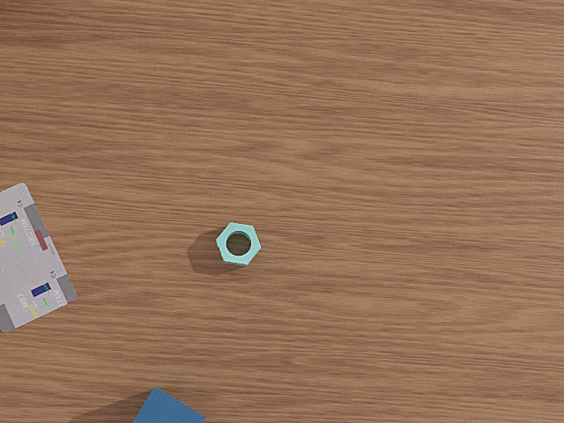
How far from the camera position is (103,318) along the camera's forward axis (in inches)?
34.46

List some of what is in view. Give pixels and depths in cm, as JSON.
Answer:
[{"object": "card", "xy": [28, 263], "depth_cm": 87.7}]

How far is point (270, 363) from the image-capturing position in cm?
87.7

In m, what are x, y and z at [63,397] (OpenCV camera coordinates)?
(-0.142, 0.120, 0.867)

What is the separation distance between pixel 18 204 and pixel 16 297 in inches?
2.40

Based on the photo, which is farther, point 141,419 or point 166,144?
point 166,144

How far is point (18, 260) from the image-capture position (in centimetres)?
87.7

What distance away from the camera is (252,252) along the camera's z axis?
873 mm

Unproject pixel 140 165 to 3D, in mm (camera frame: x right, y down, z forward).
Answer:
(-94, -31, 891)

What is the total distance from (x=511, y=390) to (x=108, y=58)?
34.8 centimetres

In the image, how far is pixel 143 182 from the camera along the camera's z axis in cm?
88.9

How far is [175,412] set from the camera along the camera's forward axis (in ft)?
2.734

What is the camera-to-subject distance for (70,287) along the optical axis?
0.876 metres

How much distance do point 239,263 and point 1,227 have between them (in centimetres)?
15.8

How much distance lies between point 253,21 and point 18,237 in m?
0.214

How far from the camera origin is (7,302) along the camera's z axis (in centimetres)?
87.3

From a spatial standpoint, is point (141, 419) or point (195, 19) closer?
point (141, 419)
